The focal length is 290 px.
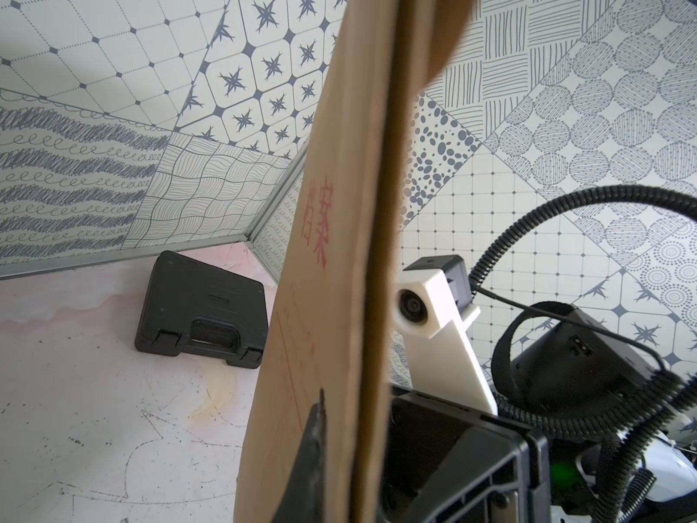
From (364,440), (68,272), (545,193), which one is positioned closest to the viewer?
(364,440)

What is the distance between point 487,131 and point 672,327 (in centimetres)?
49.8

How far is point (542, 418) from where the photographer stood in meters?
0.187

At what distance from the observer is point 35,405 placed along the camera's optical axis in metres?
0.342

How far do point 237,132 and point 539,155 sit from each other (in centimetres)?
63.0

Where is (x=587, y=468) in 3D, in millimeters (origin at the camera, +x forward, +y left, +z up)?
(222, -167, -136)

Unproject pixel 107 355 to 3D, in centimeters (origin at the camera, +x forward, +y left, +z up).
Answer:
(43.1, 37.4, -13.6)

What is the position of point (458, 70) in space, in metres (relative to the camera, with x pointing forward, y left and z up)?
(0.667, -0.243, 0.401)

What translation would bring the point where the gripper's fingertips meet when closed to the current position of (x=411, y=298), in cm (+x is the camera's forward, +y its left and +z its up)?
(7.2, -4.1, 2.9)

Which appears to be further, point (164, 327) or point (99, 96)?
point (164, 327)

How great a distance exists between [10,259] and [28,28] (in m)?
0.337

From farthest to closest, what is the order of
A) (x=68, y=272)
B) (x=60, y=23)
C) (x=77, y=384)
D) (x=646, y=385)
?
(x=68, y=272) > (x=77, y=384) > (x=60, y=23) > (x=646, y=385)

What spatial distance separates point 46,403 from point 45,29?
41.0 cm

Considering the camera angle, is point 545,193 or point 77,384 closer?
point 77,384

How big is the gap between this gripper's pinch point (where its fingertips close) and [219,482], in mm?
464

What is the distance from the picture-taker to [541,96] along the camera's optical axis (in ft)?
2.021

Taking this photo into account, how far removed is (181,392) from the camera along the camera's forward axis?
47.3 cm

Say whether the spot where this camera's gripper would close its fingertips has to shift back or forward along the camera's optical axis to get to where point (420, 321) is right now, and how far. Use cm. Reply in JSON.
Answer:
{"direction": "forward", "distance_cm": 7.1}

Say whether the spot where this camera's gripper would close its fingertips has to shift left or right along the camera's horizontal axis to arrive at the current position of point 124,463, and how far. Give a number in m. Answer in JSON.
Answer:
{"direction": "left", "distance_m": 0.287}

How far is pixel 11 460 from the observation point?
11.91 inches

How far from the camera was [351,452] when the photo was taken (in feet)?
0.223

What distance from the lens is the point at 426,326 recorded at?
16.4 cm

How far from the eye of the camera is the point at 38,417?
33.8cm

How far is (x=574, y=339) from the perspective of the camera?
0.199m

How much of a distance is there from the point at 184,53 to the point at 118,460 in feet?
1.738

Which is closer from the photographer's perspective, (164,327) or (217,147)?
(164,327)

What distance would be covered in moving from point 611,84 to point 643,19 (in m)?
0.099
